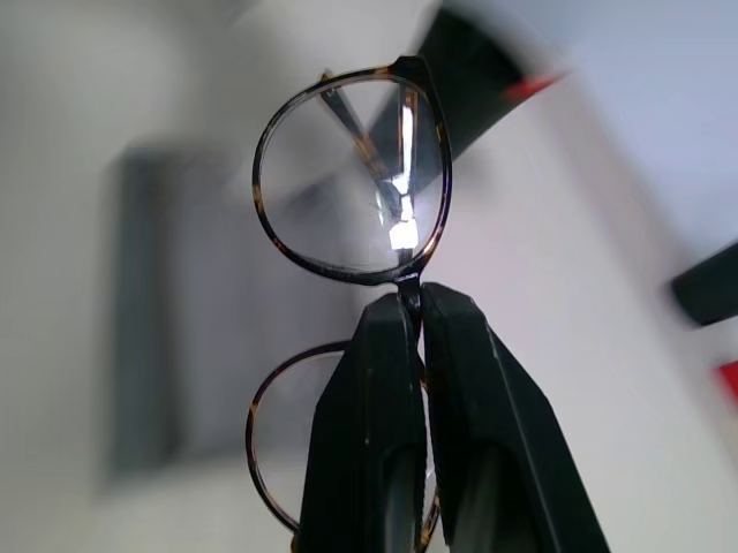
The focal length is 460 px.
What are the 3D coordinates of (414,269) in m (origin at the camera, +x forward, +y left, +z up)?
(0.111, -0.012, 0.002)

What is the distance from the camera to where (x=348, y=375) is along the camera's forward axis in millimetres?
70

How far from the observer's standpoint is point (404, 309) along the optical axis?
8.4 centimetres

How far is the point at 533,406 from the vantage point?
0.212ft

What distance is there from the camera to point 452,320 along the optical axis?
2.99 inches

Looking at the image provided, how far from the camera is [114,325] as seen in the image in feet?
0.645

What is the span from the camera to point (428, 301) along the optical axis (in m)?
0.086

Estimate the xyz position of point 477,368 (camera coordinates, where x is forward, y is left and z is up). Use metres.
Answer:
(0.067, -0.017, -0.013)

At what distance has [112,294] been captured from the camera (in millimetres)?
202

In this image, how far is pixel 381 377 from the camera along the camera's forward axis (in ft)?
0.217

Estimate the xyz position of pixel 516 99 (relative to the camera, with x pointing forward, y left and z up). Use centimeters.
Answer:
(25.7, -8.6, 10.0)

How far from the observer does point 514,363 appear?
0.071m
